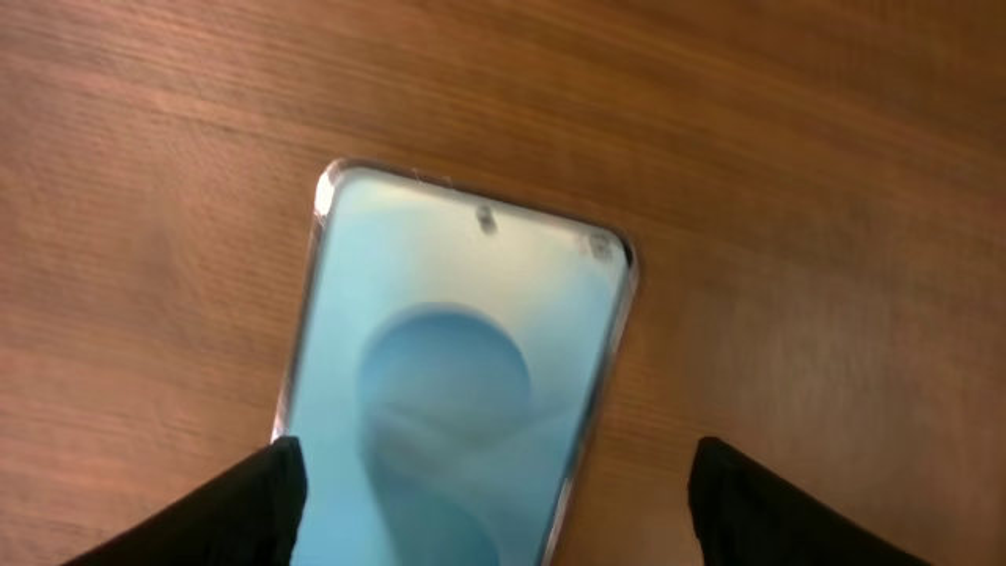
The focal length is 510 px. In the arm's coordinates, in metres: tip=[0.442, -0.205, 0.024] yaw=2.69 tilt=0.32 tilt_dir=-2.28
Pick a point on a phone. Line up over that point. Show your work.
Phone: at (456, 362)
Going straight down, the gripper lands at: (489, 399)
Gap right in the image ≈ -0.008 m
Gap up in the image ≈ 0.010 m
Image right, in the arm's axes = (cos(yaw), sin(yaw)) = (cos(2.69), sin(2.69)) = (-0.900, 0.436)
Image up, in the arm's axes = (-sin(yaw), cos(yaw)) = (-0.436, -0.900)
Move = gap right × image right + gap up × image up = -0.008 × (-0.900, 0.436) + 0.010 × (-0.436, -0.900) = (0.003, -0.012) m
Goal = tip + move = (0.442, -0.205) + (0.003, -0.012) = (0.445, -0.217) m
Length of the move = √(0.003² + (-0.012)²) = 0.012 m
Already lined up (within 0.02 m)? 0.012 < 0.02, so yes
